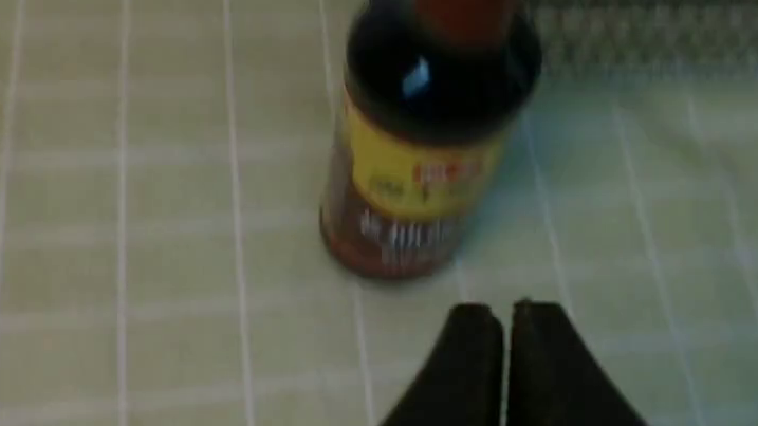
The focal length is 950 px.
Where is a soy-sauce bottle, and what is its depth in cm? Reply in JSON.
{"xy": [443, 44], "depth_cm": 28.1}
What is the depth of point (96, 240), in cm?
41.5
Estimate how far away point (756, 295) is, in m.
0.465
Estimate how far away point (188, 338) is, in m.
0.400
